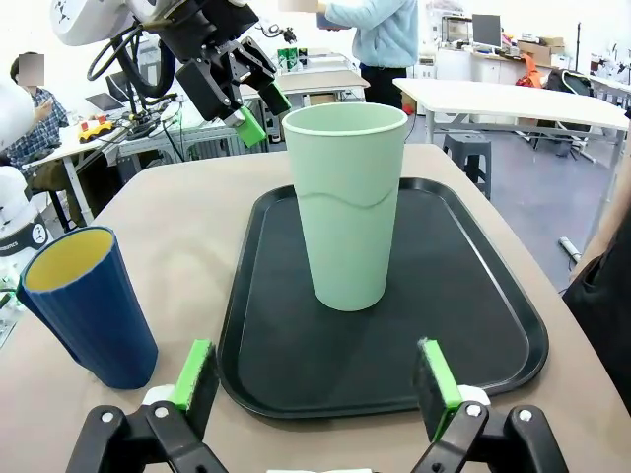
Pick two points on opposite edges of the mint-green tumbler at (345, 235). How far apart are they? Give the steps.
Real span ≈ 17.4 cm
Opposite edges: (345, 102), (345, 310)
Span in pixels = 310 − 102 = 208 px
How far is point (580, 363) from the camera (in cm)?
22.5
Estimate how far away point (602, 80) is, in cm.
247.8
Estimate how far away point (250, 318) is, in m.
0.30
